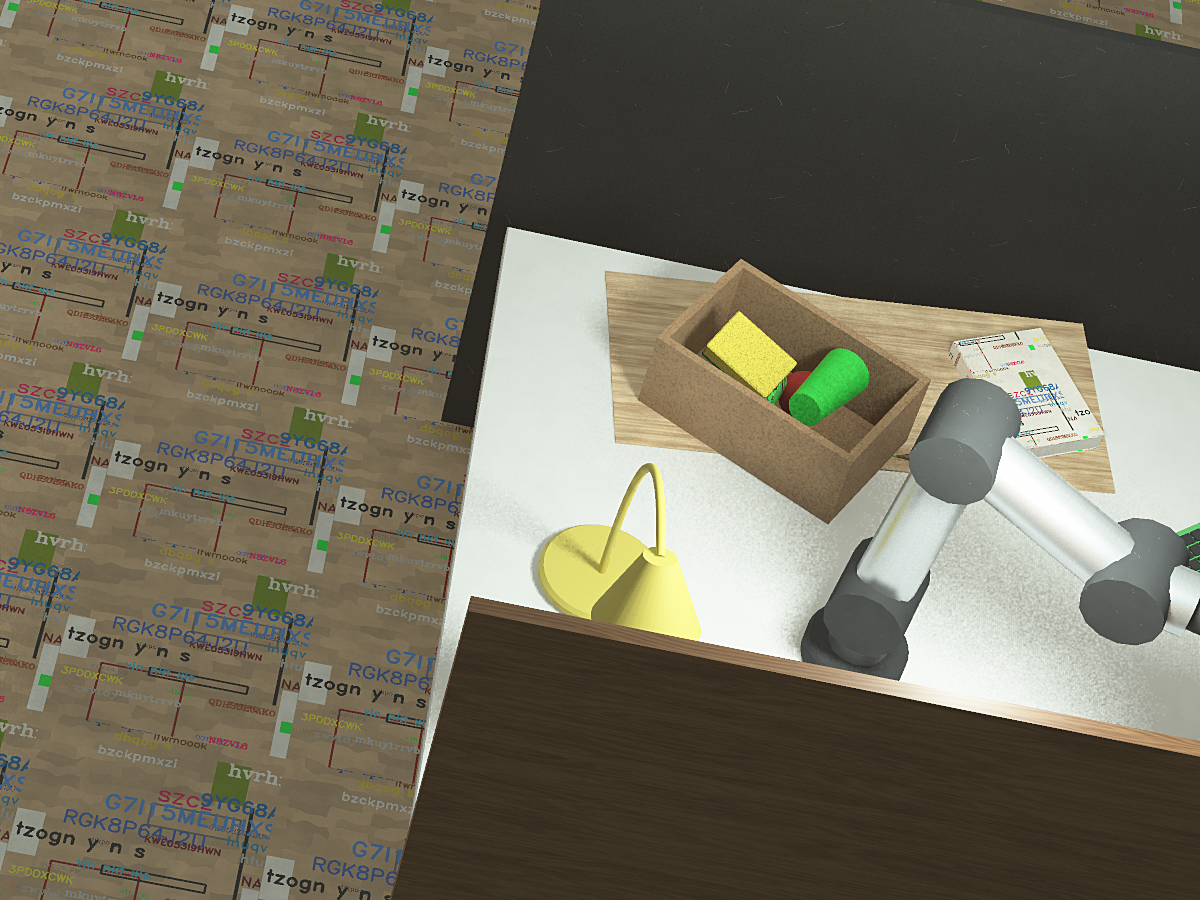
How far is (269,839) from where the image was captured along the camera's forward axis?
4542 mm

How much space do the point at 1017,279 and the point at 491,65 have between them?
1.308m

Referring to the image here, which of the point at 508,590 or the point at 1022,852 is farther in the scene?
the point at 508,590

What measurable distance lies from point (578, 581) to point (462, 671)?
70.7cm

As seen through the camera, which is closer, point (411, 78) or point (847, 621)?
point (847, 621)

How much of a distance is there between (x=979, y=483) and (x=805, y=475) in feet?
1.618

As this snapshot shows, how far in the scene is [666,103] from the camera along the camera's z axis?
4.603 meters

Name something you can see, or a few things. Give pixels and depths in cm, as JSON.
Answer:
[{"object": "cup", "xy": [829, 387], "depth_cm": 409.0}]

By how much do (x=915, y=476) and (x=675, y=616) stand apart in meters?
0.316

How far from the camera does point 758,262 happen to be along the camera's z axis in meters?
4.815

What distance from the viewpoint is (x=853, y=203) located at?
15.454ft

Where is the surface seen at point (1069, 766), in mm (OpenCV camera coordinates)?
(476, 321, 3261)

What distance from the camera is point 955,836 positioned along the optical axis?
11.037ft

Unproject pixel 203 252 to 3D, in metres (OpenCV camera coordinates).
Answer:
(-0.650, -0.324, 5.276)

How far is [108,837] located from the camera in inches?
176.81

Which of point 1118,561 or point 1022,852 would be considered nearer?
point 1022,852

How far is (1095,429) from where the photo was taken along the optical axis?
427.0cm

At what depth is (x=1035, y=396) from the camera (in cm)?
428.9
